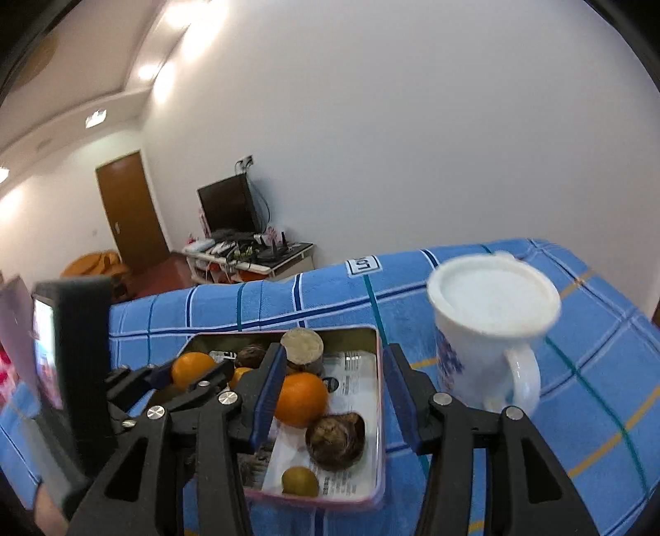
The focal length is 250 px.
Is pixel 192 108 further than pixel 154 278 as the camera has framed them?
No

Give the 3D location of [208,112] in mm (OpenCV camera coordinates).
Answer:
(-1046, -1447, 1579)

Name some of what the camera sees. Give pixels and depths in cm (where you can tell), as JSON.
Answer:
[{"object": "striped chunk", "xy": [302, 346], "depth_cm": 20.9}, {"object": "tin", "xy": [378, 371]}, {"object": "brown wrinkled fruit", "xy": [335, 441], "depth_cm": 14.5}, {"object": "cloth", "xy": [598, 371]}, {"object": "small yellow-green fruit", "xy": [300, 480], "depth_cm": 12.3}, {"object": "mug", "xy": [487, 330], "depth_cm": 11.9}]

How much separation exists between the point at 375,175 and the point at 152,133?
3532mm

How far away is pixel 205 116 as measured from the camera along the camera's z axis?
1.625 metres

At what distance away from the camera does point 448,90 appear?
2.304 ft

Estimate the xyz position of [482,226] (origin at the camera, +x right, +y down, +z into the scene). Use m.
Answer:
(0.630, -0.243, 0.919)

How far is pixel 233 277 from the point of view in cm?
166.0

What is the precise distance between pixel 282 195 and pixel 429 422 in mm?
1644

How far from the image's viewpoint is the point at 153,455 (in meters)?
0.042

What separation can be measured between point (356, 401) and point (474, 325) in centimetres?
12.2

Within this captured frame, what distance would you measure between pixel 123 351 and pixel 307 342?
1.009 feet

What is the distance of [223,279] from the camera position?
6.271 ft

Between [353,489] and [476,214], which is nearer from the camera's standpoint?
[353,489]

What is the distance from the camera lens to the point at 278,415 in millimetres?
177

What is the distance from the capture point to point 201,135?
70.07 inches

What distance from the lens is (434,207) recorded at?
40.17 inches

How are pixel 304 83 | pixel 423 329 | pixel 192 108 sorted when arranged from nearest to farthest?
pixel 423 329 → pixel 304 83 → pixel 192 108
